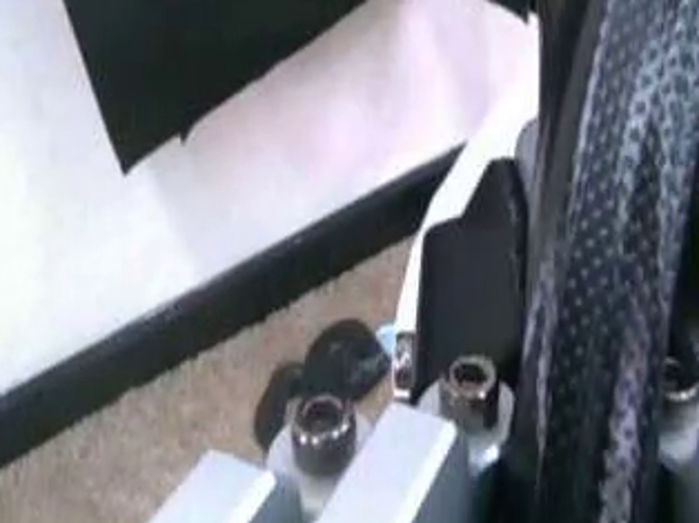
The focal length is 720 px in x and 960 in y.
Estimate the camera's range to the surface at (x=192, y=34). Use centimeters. 38.3 cm
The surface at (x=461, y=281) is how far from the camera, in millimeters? 121 mm
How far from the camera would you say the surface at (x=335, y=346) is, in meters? 0.604 m
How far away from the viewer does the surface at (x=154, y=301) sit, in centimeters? 57.5 cm
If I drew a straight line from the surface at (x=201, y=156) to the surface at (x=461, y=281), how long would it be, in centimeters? 42.1 cm
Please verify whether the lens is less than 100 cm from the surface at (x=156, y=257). yes
